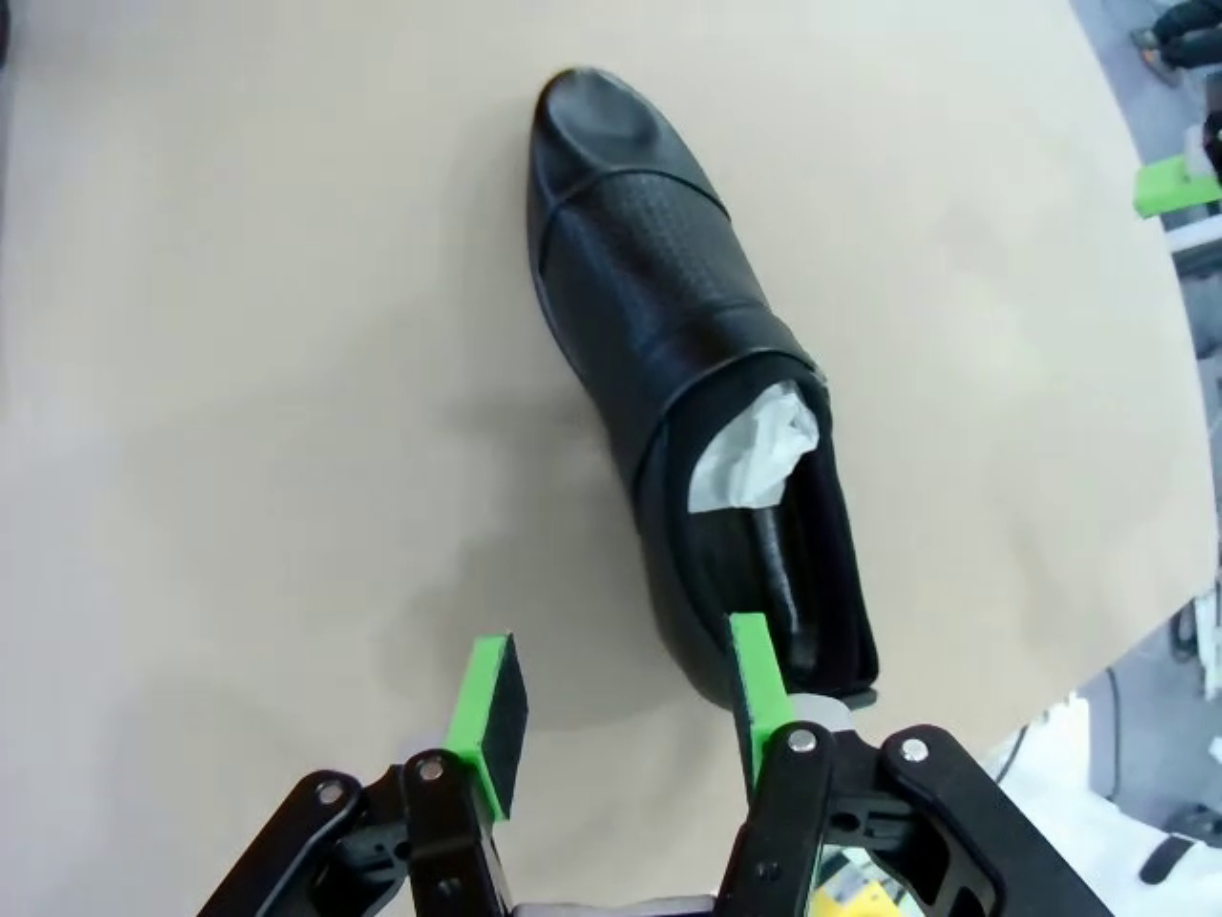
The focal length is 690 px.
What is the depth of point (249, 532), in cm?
25.6
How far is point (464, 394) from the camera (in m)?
0.278
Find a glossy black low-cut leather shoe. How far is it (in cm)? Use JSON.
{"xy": [673, 339], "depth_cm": 21.7}
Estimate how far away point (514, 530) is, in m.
0.281
